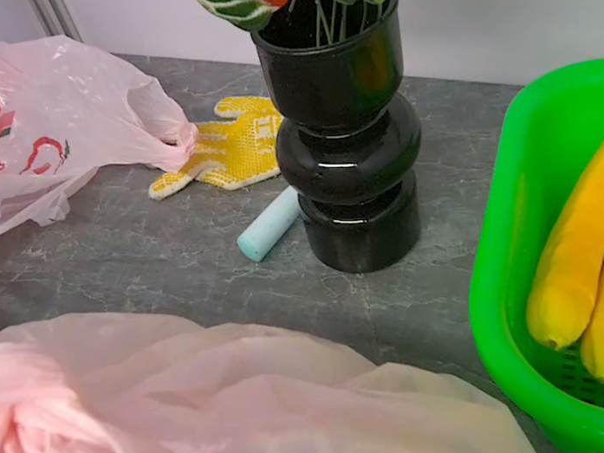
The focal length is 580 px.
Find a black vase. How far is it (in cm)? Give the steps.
Position in the image: (348, 142)
Opposite edges: (276, 147), (419, 123)
Apparent size = sqrt((419 - 276)^2 + (147 - 123)^2) = 145 px
Physical size ≈ 9.9 cm
Depth = focal length * physical size / apparent size = 580 * 9.9 / 145 = 39.6 cm
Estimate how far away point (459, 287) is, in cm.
42.0
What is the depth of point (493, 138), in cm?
52.2
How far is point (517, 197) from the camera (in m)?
0.340
